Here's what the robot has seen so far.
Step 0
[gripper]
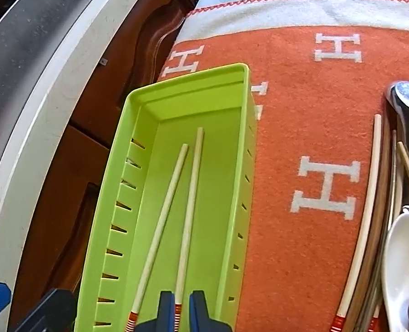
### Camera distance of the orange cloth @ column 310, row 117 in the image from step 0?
~21.5 cm

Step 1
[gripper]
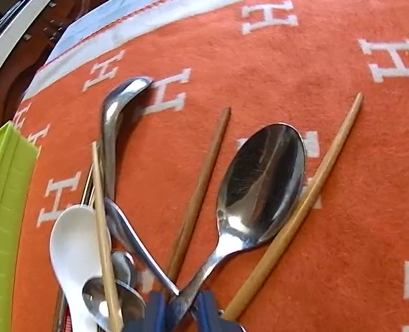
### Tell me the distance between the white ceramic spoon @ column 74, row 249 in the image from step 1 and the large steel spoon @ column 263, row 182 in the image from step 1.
~12.0 cm

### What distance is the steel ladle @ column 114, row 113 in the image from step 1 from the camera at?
~19.0 cm

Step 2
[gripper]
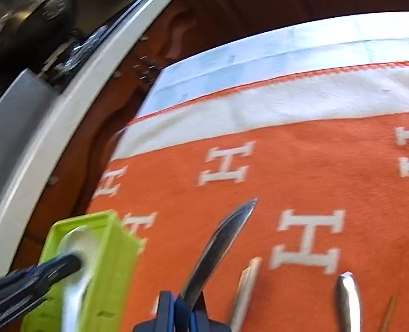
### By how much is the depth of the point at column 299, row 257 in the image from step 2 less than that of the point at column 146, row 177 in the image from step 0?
9.0 cm

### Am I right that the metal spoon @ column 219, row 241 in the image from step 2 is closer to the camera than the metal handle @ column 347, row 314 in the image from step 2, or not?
yep

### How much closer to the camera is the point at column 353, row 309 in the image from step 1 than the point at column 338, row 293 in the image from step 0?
5.5 cm

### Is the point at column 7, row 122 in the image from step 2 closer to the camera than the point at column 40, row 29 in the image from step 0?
nope

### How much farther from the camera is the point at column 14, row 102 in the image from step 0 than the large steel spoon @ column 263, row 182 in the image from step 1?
13.3 cm

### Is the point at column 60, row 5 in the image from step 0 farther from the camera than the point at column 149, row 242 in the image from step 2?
yep

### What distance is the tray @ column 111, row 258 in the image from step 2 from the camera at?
~21.5 cm

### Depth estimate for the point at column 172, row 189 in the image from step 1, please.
~16.3 cm

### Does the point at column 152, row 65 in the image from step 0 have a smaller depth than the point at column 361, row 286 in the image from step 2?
nope

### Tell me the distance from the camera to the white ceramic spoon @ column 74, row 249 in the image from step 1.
~15.4 cm

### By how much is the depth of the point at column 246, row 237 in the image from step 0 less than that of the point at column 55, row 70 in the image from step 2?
30.9 cm

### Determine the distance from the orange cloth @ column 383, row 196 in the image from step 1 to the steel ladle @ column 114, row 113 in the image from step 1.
~17.4 cm

